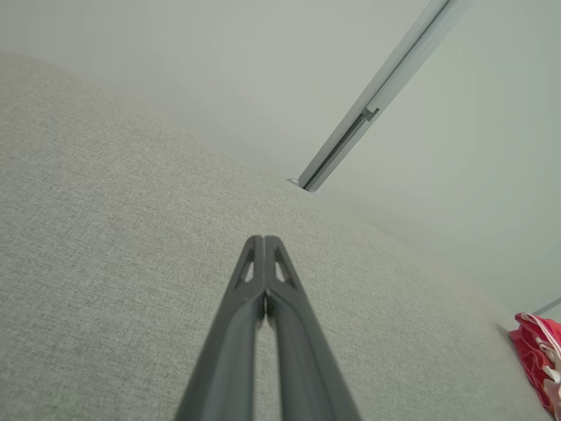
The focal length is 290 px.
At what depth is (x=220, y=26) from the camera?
2.001 ft

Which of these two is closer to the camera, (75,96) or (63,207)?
(63,207)

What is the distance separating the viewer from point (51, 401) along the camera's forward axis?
12.9 centimetres

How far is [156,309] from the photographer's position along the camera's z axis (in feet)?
0.619

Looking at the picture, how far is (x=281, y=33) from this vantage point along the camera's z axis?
61.8 centimetres

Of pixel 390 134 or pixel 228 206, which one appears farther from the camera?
pixel 390 134

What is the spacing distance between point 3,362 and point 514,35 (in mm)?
912

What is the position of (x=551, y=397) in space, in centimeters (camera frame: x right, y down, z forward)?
(38.8, 26.7, 38.2)

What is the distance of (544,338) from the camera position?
44.2 centimetres

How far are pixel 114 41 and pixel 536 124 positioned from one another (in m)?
1.016

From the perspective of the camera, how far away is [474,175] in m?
0.786

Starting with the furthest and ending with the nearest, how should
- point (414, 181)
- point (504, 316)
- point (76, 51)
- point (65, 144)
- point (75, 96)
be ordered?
1. point (414, 181)
2. point (76, 51)
3. point (504, 316)
4. point (75, 96)
5. point (65, 144)

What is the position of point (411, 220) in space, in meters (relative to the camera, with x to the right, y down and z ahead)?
(0.396, 0.030, 0.870)

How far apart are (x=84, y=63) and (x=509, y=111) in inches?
39.70

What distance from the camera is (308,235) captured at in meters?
0.359

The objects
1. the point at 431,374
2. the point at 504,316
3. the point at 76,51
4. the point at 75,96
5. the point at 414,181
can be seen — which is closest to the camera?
the point at 431,374

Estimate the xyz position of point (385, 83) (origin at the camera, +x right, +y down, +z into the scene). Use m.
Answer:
(0.243, -0.293, 0.673)

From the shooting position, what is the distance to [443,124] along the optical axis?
714mm

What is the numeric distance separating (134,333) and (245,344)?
14.2 cm

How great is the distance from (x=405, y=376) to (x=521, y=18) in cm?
74.6

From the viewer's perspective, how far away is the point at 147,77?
662mm

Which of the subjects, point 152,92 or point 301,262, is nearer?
point 301,262

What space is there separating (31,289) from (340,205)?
75.7 centimetres
